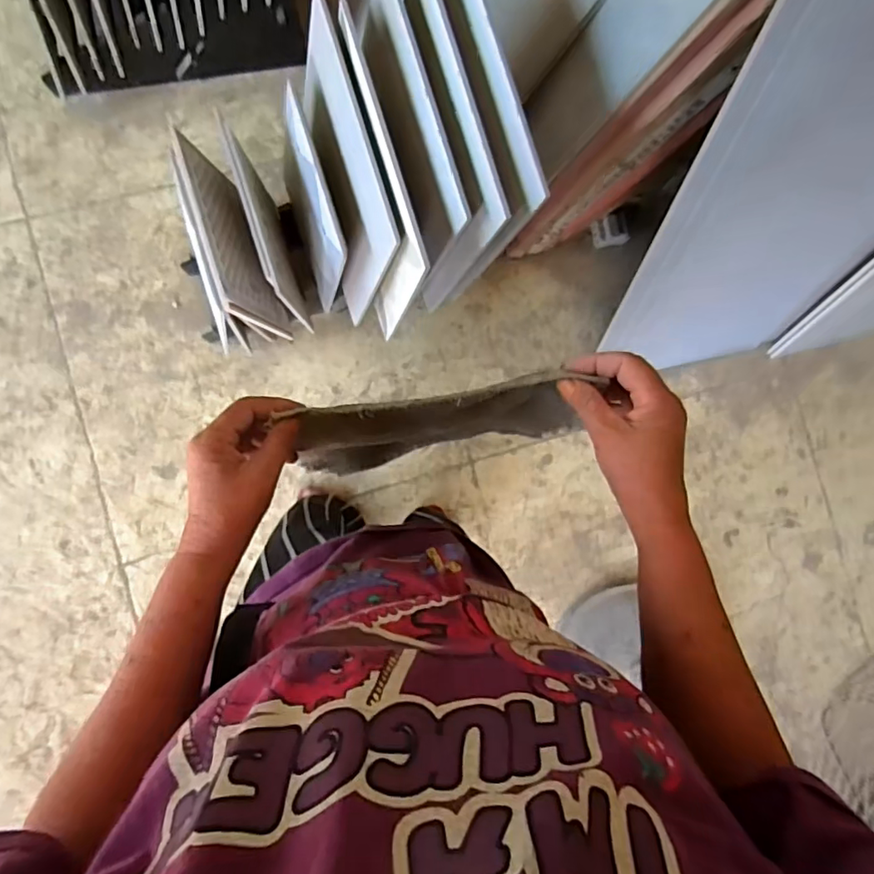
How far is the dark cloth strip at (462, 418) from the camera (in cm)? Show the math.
Edge pixels: (298, 437), (607, 389)
Physical span ~ 32.0 cm
Span in pixels = sqrt((607 - 298)**2 + (437 - 389)**2) = 313 px
Focal length ~ 550 px
Distance = focal length * physical span / span in pixels = 550 * 32.0 / 313 = 56.2 cm
